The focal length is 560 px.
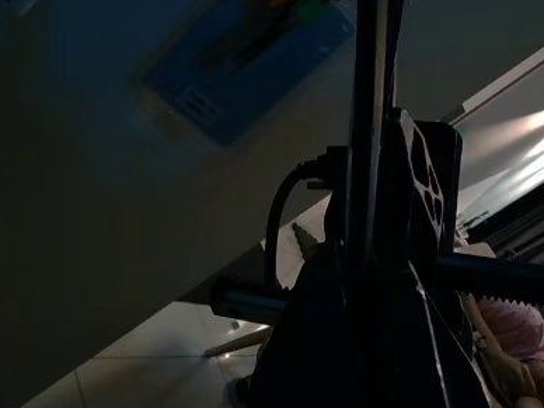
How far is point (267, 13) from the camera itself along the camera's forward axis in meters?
0.24

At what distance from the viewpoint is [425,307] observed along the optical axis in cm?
8.1

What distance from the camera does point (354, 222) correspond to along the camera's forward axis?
92mm

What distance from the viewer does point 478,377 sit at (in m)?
0.07

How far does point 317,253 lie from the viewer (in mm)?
92
